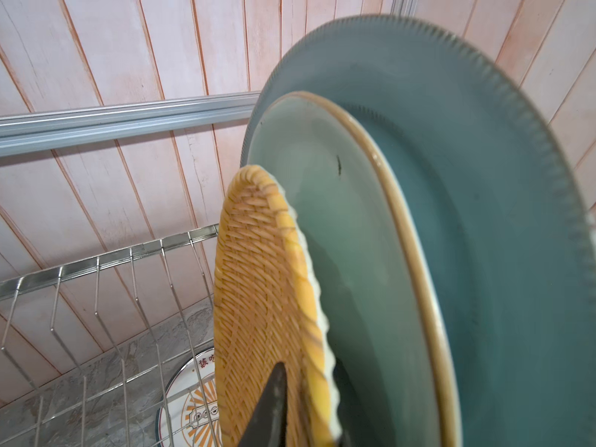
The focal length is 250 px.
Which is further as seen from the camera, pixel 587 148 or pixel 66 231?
pixel 587 148

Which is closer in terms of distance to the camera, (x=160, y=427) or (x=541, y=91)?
(x=160, y=427)

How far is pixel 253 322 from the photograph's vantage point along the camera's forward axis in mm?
146

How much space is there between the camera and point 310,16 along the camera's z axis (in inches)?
17.67

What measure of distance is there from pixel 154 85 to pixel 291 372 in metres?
0.410

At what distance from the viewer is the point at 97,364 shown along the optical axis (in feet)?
1.497

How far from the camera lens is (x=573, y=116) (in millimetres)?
403

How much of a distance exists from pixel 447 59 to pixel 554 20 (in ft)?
1.818

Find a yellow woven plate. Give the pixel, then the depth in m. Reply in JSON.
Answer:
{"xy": [262, 289], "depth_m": 0.133}

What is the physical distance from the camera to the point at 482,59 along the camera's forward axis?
0.060 m

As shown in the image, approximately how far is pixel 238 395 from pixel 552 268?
0.178 metres

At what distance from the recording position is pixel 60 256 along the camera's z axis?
384 millimetres

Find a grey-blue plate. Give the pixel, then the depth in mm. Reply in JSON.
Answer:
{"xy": [499, 194], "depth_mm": 62}

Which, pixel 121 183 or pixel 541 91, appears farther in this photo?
pixel 541 91

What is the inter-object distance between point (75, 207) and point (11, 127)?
125 mm

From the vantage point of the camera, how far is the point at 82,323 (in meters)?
0.445

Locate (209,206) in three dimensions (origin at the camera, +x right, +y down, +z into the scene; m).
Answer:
(-0.174, -0.031, 0.502)

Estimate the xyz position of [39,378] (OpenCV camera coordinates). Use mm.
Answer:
(-443, 249, 438)

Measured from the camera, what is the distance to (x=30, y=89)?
0.297 meters

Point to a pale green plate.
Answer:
(343, 232)
